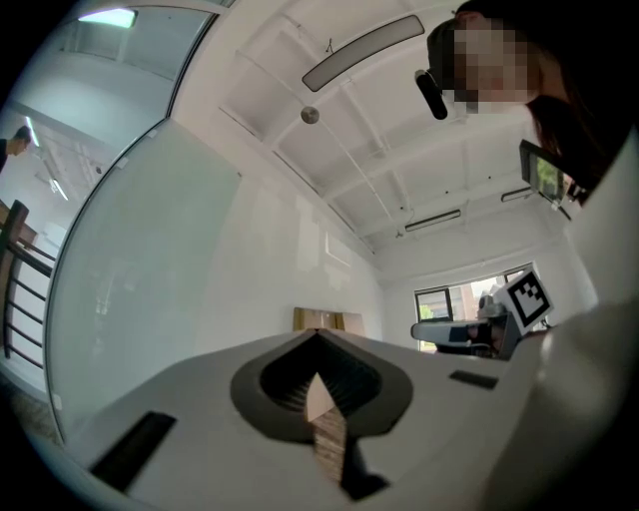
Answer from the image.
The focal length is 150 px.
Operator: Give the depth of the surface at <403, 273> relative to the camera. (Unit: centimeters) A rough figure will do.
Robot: 382
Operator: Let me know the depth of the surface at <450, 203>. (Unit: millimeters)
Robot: 2563
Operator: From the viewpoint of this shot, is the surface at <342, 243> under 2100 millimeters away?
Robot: no
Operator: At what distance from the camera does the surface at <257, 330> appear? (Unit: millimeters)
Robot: 1175
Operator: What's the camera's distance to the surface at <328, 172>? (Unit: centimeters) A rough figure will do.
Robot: 264
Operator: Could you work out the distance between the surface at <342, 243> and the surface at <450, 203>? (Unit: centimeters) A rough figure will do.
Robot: 260
